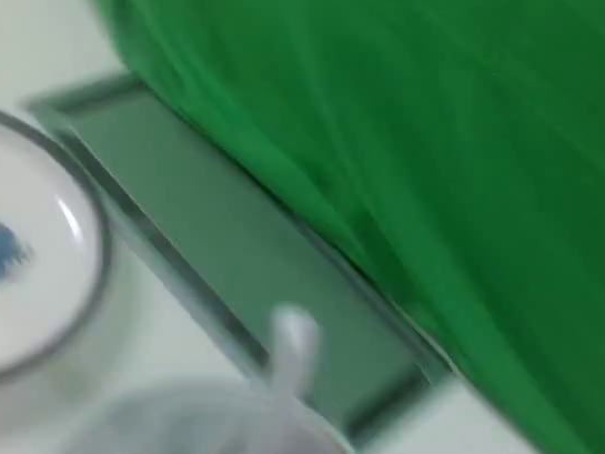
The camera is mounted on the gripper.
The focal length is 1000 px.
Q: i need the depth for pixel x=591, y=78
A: Approximately 476 millimeters.
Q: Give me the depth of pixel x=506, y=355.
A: Somewhere near 582 millimeters.
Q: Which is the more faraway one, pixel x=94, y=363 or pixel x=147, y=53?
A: It would be pixel x=147, y=53.
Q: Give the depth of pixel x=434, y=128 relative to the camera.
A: Roughly 555 millimeters.
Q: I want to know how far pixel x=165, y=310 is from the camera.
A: Maybe 546 millimeters.
